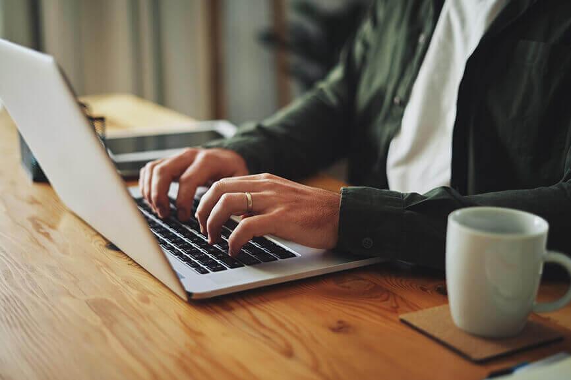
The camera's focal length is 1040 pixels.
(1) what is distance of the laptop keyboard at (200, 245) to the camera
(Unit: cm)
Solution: roughly 108.2 cm
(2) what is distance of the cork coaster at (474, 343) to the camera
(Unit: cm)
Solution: roughly 88.4 cm
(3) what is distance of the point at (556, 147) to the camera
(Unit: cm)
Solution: roughly 124.5 cm
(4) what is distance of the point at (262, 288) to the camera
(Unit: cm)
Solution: roughly 99.9 cm
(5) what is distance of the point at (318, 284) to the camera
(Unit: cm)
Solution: roughly 101.1 cm
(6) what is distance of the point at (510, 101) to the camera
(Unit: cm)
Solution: roughly 128.3 cm
